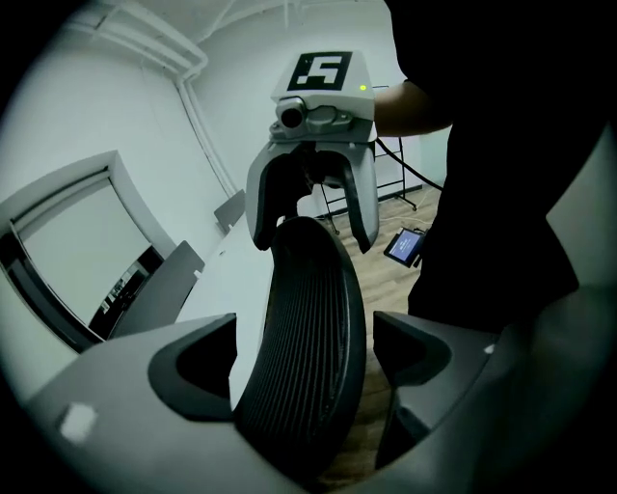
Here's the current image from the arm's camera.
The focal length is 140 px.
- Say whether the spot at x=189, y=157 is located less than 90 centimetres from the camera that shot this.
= no
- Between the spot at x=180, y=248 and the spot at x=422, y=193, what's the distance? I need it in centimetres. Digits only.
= 325.1
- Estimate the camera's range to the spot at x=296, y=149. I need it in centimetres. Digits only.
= 12.9
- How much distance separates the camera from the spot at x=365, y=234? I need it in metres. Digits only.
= 0.103
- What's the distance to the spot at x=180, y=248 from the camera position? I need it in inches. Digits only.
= 30.5
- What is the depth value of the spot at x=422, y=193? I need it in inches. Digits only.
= 81.9
